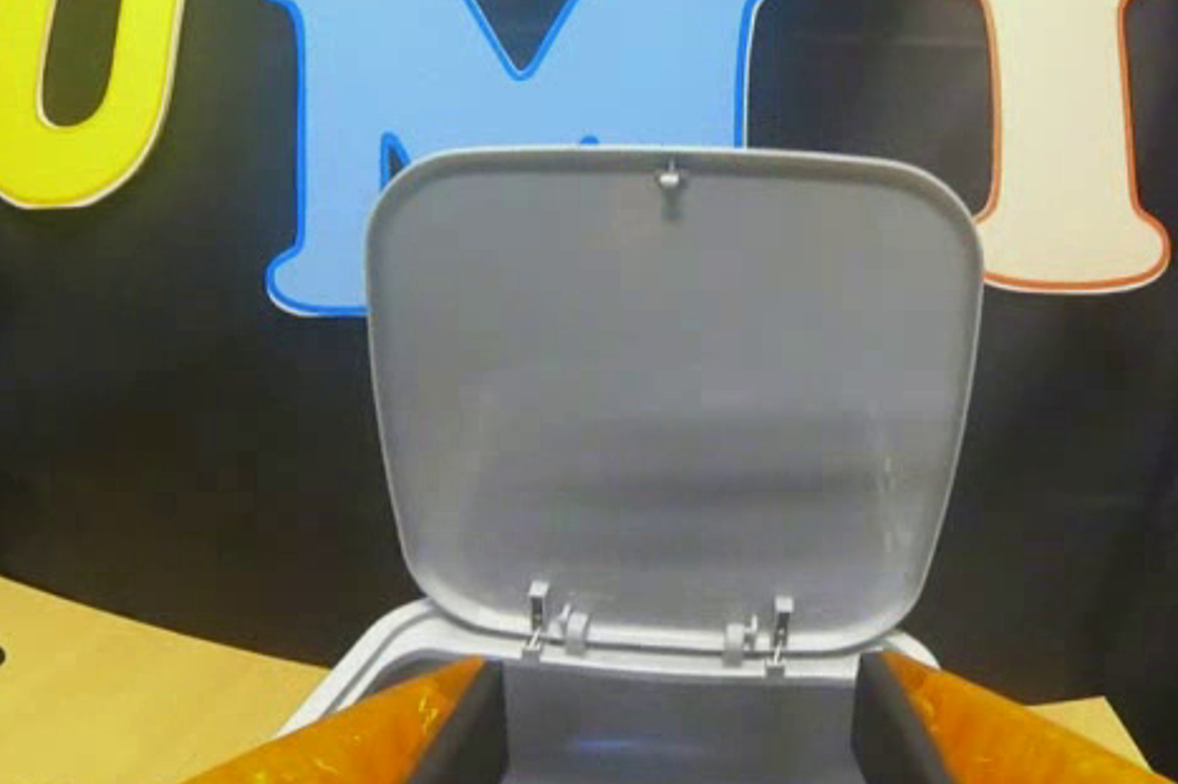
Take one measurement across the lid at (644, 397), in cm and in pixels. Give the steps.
Physical size ≈ 20.1 cm
Edges: (376, 392), (964, 404)
Apparent size = √((964 − 376)² + (404 − 392)²) = 588 px
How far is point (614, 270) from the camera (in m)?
0.243
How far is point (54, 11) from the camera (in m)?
0.479
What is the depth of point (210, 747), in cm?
45.3
